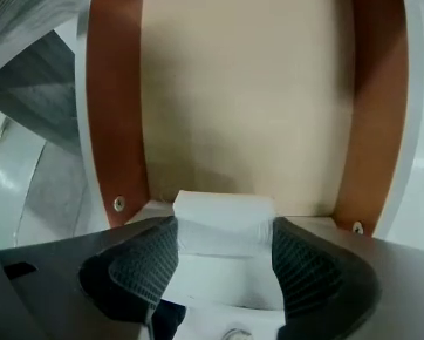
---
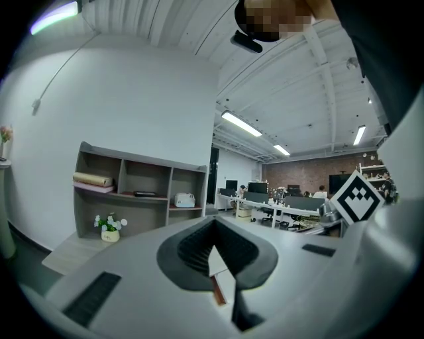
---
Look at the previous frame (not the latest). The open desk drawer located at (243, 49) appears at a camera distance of 0.11 m.
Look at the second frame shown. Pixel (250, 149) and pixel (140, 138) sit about 3.91 m from each other.
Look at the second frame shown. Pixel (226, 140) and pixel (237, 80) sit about 2.22 m from each other.
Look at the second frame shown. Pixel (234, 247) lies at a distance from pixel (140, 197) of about 0.59 m.
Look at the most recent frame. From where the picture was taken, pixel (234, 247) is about 0.07 m away.
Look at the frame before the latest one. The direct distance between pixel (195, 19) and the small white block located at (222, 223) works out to 0.15 m.
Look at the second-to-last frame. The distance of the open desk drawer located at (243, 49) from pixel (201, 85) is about 0.04 m.
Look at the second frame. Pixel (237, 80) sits 1.24 m from the camera.
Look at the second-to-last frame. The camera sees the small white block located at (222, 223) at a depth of 0.11 m.
